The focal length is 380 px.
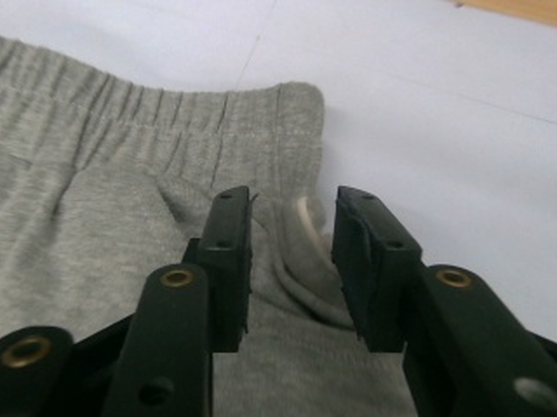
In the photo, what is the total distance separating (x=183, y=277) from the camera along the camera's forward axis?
7.1 cm

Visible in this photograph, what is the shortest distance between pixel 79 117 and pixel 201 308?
0.395ft

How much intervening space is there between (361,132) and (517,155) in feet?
0.203

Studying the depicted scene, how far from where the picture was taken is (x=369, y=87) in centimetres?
16.1

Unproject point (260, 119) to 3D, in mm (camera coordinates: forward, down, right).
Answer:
(140, -33, -7)

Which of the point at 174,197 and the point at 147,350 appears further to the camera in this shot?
the point at 174,197

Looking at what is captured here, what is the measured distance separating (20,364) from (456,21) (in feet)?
0.657

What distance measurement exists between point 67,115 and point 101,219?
57 mm

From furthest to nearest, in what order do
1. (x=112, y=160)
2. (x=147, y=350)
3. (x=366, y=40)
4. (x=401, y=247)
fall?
1. (x=366, y=40)
2. (x=112, y=160)
3. (x=401, y=247)
4. (x=147, y=350)

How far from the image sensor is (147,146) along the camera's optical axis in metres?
0.142

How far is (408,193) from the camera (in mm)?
146

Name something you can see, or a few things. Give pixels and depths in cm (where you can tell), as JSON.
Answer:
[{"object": "shorts", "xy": [25, 216], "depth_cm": 12.4}, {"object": "pale drawstring", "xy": [310, 216]}]

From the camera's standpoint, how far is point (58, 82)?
154mm

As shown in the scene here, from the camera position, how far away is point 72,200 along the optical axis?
0.418 feet

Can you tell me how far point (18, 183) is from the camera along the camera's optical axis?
0.132m

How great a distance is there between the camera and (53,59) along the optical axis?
156 millimetres

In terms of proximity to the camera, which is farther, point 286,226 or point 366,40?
point 366,40

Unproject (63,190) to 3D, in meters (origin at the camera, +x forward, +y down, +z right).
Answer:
(0.132, -0.007, -0.077)
